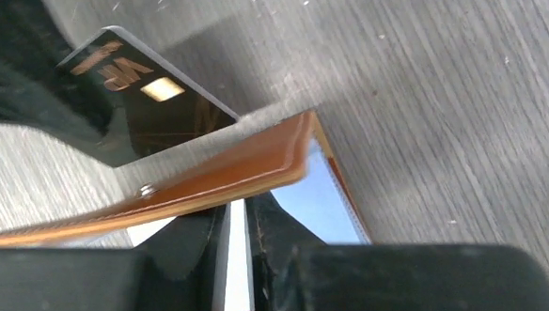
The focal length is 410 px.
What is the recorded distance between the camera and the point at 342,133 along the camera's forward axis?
0.171m

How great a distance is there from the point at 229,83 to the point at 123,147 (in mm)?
53

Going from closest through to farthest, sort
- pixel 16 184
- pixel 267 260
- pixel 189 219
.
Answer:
1. pixel 267 260
2. pixel 189 219
3. pixel 16 184

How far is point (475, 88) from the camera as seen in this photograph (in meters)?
0.159

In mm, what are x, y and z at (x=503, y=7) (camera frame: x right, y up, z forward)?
(83, 54, 151)

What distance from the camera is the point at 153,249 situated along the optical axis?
79mm

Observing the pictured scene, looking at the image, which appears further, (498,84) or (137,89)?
(498,84)

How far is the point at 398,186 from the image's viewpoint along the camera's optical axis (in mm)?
172

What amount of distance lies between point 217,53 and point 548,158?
13.5 centimetres

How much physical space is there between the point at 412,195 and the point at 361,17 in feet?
0.246

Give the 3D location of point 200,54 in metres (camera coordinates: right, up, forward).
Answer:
(-0.032, 0.044, 0.173)

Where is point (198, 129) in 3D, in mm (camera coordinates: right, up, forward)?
(-28, 10, 147)

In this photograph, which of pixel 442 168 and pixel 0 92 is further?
pixel 442 168

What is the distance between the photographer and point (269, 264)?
7.0 centimetres

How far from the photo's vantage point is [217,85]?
17.5cm

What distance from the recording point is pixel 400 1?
0.512 ft

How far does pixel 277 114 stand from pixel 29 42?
97mm

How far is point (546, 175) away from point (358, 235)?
0.242 feet

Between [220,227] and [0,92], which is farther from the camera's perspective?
[0,92]

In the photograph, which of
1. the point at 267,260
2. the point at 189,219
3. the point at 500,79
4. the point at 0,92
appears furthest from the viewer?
the point at 500,79

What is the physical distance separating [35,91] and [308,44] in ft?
0.336

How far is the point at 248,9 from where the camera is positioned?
0.545ft

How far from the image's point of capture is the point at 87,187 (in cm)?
19.8
